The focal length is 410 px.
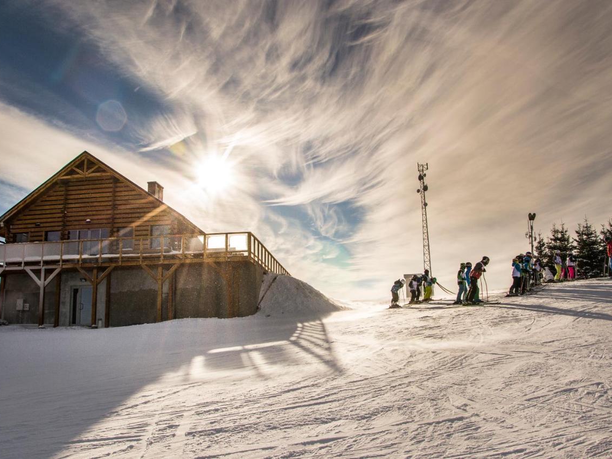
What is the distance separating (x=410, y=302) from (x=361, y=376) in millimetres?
13868

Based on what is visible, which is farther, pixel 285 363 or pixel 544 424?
pixel 285 363

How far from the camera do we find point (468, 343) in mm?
7975

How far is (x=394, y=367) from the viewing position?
6.42 meters

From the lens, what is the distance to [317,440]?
3.79 m

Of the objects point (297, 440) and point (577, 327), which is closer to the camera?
point (297, 440)

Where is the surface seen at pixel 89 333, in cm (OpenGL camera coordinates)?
(-824, -397, -1548)

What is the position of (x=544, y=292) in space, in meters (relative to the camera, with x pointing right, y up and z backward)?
(8.80, -2.34, -15.14)

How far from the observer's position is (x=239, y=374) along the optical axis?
6.88 meters

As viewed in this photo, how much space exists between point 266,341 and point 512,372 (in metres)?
6.81

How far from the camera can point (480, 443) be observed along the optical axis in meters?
3.60

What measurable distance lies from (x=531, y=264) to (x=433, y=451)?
1847cm

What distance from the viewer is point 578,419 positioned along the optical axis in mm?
4037

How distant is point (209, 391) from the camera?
5.80 metres

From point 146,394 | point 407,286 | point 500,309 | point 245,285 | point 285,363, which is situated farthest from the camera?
point 407,286

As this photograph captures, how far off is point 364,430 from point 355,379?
1890 millimetres

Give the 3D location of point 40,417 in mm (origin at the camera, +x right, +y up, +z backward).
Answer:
(-3292, -2337, -5042)

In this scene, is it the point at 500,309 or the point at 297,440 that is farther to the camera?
the point at 500,309

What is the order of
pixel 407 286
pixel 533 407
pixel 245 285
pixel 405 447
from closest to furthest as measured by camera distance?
pixel 405 447, pixel 533 407, pixel 245 285, pixel 407 286

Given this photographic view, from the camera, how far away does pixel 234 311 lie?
18940mm

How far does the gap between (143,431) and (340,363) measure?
364 centimetres

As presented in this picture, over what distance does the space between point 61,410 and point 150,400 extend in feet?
3.60

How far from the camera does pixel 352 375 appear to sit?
6.10 metres
